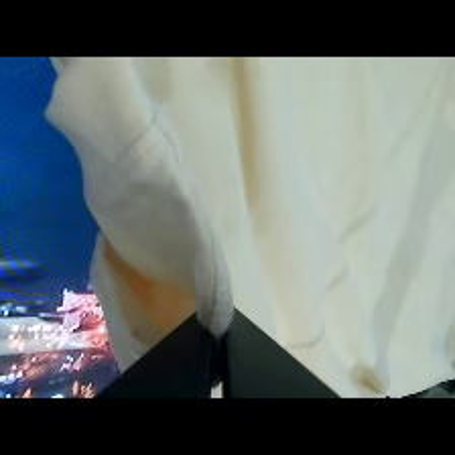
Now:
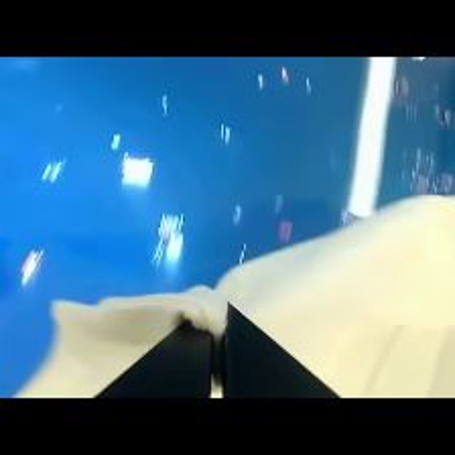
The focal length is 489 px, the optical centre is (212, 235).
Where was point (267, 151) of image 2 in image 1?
out of view
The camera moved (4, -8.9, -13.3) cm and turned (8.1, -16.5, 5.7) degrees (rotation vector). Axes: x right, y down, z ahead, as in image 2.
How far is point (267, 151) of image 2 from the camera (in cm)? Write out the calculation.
In image 1: out of view, so can't triangulate
Depth ≈ 37.1 cm
